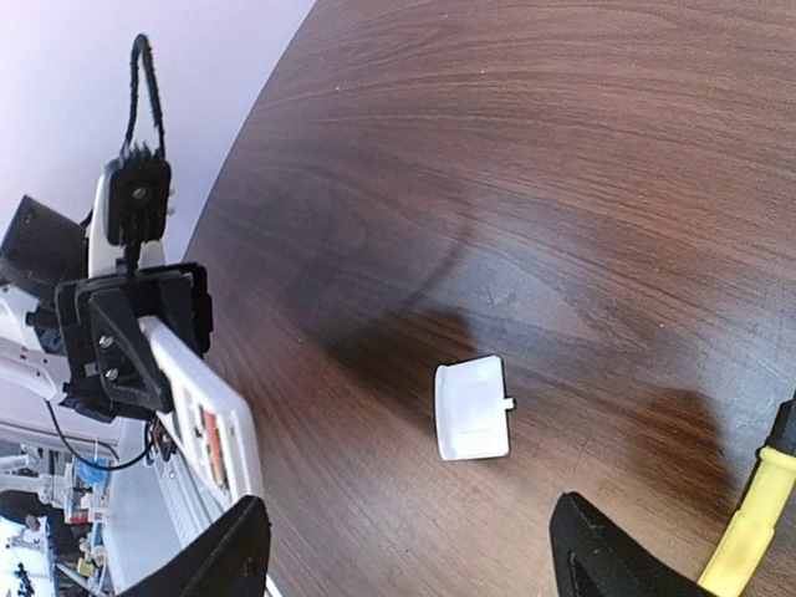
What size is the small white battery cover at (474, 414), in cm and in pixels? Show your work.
Actual size ~ 4.8 cm
Edges: (471, 361), (478, 458)
Size in pixels = sqrt((478 - 471)**2 + (458 - 361)**2) = 97 px
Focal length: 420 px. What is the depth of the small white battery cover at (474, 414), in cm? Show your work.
Depth = focal length * actual size / size in pixels = 420 * 4.8 / 97 = 20.8 cm
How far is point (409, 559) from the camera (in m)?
0.200
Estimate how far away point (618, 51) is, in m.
0.197
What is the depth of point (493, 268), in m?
0.220
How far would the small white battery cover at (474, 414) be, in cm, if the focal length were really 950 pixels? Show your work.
Depth = focal length * actual size / size in pixels = 950 * 4.8 / 97 = 47.0 cm
